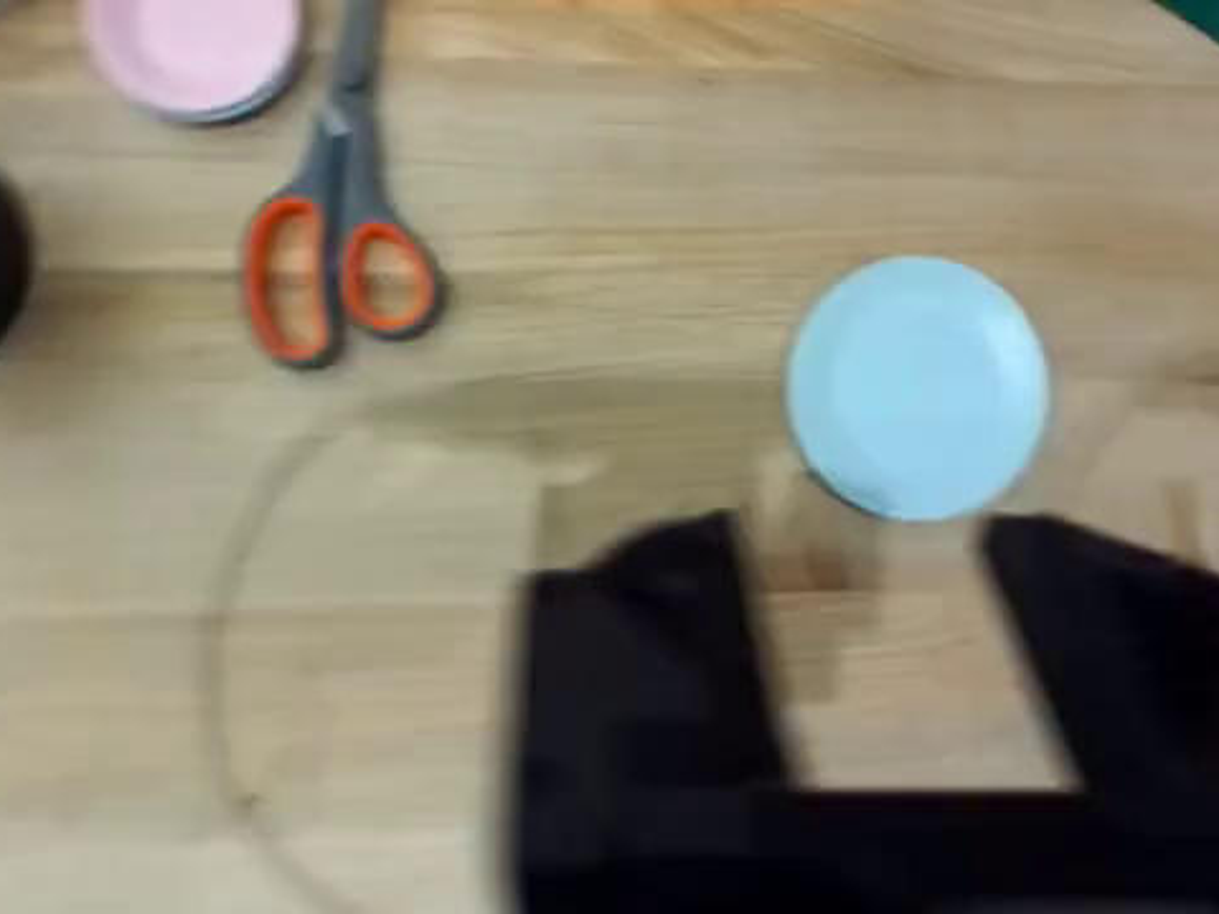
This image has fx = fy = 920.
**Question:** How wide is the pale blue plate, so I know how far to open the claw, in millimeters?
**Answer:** approx. 117 mm

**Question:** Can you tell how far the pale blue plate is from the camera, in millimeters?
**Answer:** approx. 403 mm

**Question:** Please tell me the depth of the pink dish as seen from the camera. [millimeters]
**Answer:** approx. 372 mm

